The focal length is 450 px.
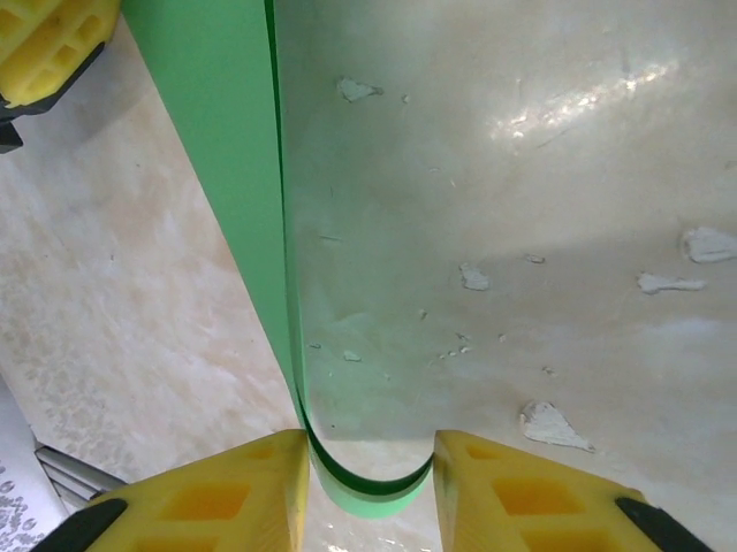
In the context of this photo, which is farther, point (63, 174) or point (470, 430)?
point (63, 174)

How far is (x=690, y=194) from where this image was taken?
7.9 centimetres

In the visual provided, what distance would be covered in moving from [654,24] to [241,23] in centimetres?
10.1

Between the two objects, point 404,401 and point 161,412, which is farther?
point 161,412

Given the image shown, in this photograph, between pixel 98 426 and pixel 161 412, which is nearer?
pixel 161 412

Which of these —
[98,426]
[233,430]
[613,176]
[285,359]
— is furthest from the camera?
[98,426]

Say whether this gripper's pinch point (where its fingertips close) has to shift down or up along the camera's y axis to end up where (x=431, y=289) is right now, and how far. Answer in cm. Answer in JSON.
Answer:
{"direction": "up", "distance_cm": 3.3}

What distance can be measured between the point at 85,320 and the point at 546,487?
30.4 cm

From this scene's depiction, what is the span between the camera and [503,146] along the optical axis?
0.095 meters

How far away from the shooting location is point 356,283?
0.135 meters

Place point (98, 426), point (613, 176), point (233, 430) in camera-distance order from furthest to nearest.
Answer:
point (98, 426) > point (233, 430) > point (613, 176)

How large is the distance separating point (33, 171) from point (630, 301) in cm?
29.3

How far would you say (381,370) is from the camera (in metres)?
0.143

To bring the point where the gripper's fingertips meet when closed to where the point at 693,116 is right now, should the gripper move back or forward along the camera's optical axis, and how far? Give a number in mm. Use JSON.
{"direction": "back", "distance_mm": 18}

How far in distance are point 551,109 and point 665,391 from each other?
63 mm

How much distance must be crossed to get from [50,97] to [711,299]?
200 mm

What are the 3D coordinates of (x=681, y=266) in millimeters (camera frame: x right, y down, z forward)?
(59, -3, 84)

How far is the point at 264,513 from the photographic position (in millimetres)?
61

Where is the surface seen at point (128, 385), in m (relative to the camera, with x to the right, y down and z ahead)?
(-0.155, 0.068, 0.289)

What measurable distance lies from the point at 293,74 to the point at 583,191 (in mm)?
79

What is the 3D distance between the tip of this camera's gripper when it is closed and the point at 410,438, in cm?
5.8

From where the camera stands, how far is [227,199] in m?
0.157

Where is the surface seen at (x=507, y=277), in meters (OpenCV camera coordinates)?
(0.032, -0.001, 0.106)

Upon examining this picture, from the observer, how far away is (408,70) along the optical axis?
0.101 m

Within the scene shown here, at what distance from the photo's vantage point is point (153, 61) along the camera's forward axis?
152 millimetres

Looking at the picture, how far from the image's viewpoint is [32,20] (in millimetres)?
123

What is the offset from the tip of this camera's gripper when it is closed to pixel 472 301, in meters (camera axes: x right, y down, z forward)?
(0.025, -0.030, 0.021)
